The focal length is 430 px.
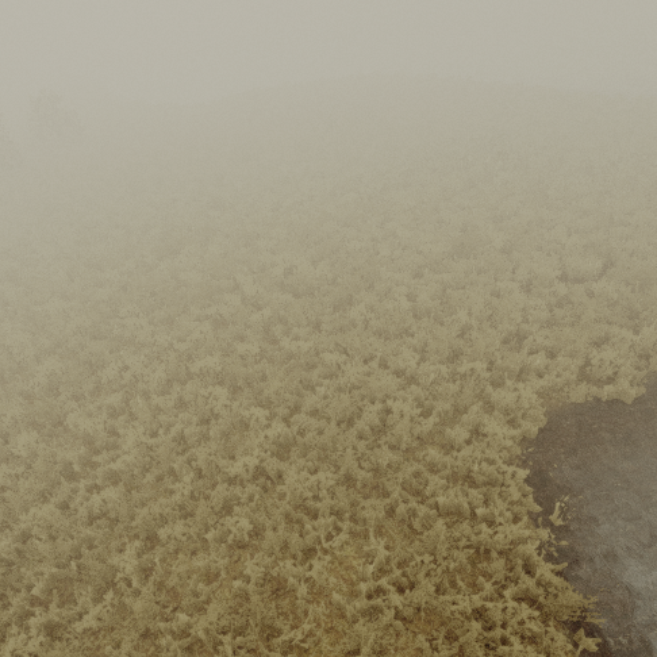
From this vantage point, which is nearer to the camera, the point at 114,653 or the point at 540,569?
the point at 114,653

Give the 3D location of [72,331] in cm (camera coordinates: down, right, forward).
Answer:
(9, -643, 1035)

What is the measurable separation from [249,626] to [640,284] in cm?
1128

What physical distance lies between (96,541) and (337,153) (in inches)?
768

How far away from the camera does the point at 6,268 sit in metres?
13.3

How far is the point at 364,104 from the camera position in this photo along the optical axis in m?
29.6

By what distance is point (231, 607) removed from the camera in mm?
5686

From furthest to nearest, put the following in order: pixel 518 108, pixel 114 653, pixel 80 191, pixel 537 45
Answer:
pixel 537 45 → pixel 518 108 → pixel 80 191 → pixel 114 653

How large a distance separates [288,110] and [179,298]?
2241cm

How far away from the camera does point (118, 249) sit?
14417mm

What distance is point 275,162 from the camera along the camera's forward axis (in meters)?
21.4

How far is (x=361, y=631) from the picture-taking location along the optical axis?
5.02 m

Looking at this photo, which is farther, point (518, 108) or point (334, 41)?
point (334, 41)

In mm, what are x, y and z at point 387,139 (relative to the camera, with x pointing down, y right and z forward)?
(-9004, 2719, 21698)

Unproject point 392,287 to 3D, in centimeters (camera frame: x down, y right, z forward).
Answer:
(-107, 166, 1182)

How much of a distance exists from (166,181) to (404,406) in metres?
17.0

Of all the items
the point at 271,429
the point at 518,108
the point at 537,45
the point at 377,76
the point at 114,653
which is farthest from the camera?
the point at 537,45

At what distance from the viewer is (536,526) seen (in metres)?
6.57

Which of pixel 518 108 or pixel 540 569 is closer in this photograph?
pixel 540 569

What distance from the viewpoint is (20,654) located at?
5024 mm
